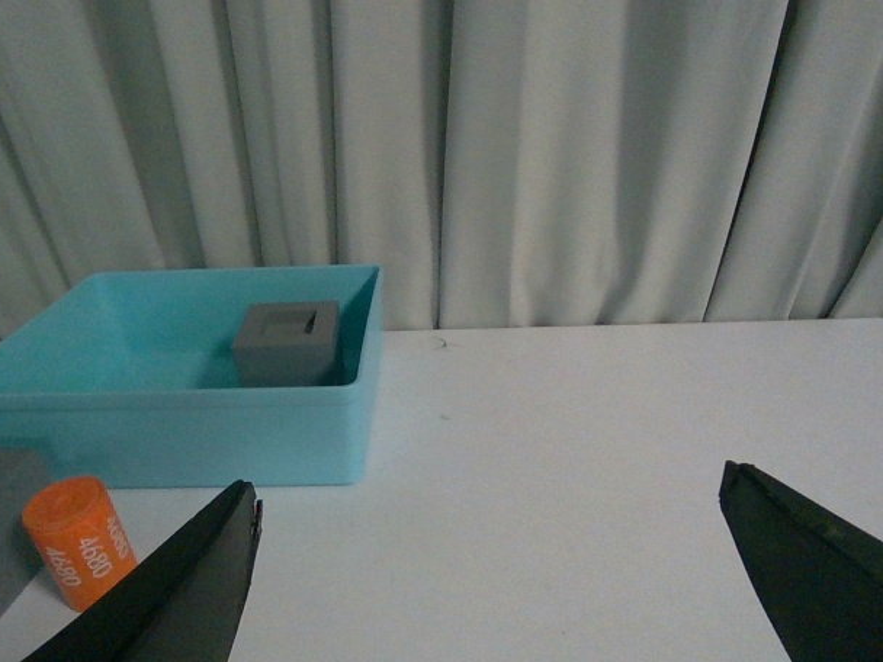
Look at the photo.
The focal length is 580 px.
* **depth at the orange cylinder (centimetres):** 34
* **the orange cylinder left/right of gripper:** left
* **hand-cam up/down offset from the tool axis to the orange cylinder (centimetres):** 19 down
